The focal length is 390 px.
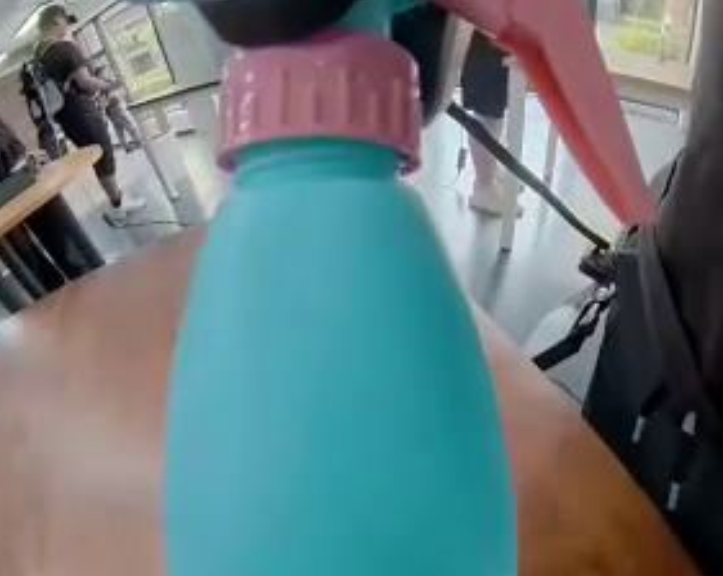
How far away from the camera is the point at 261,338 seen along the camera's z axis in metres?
0.066

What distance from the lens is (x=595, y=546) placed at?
0.152 m

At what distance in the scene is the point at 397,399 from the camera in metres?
0.064

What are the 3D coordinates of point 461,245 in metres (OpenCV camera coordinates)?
(0.435, -0.193, 1.720)

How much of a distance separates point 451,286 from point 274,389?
0.041m

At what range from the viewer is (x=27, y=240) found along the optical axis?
4.793ft

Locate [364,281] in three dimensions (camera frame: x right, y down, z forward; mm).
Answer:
(0, -1, 69)

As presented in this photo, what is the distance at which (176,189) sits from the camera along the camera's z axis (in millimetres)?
3007

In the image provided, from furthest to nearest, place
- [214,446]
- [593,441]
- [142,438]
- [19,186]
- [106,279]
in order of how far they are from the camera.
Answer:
1. [19,186]
2. [106,279]
3. [142,438]
4. [593,441]
5. [214,446]

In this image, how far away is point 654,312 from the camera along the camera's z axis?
191mm

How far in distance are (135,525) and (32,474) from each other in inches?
5.25

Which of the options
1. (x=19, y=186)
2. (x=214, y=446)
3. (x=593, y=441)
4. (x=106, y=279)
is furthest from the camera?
(x=19, y=186)

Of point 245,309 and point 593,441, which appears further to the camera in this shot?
point 593,441

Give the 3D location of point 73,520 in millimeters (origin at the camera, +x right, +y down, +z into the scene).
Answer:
(-202, 148, 195)

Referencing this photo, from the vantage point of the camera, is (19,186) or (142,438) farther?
(19,186)

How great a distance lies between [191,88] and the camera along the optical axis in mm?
2049

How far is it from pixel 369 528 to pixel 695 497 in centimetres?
20.7

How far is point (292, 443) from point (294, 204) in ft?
0.144

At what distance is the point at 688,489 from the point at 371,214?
0.221m

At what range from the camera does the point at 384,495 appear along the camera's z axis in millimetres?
59

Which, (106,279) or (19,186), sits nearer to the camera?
(106,279)

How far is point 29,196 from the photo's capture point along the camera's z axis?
1131mm
